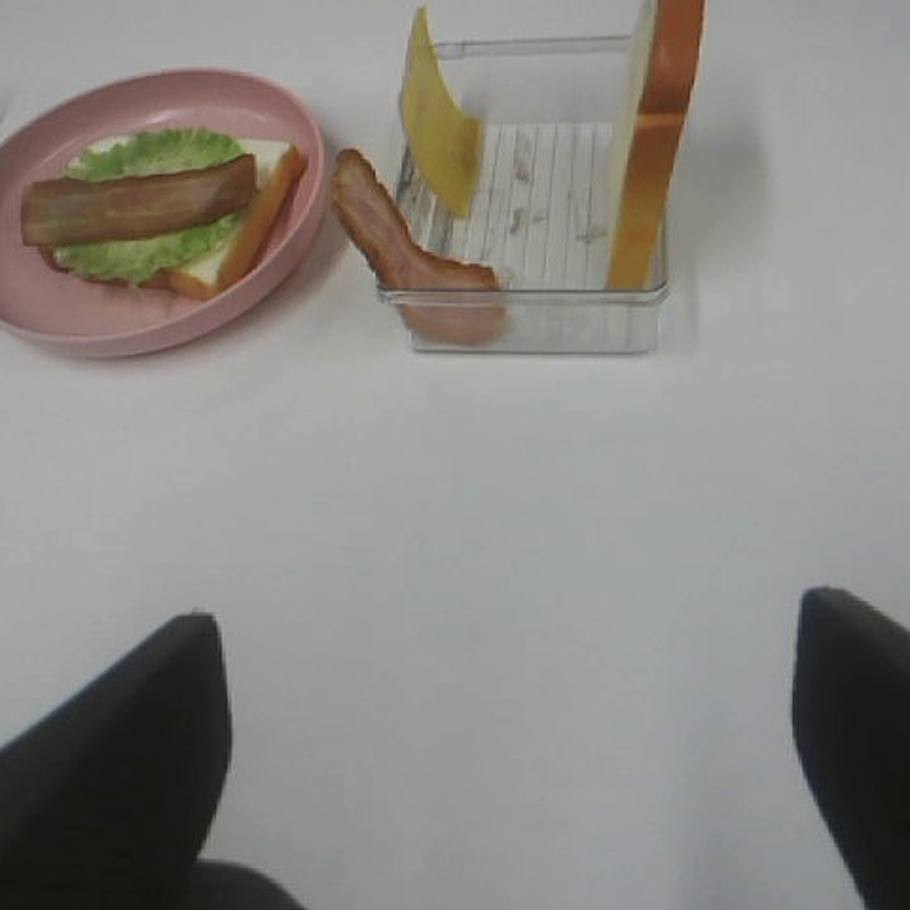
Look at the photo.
Along the tool axis, the bread slice at (x=666, y=42) sits beyond the tool tip by 0.291 meters.
To face the bread slice at (x=666, y=42) head-on, the arm should shift in its camera frame up.
The left/right gap between the gripper fingers and the bread slice at (x=666, y=42) measures 0.072 meters to the right.
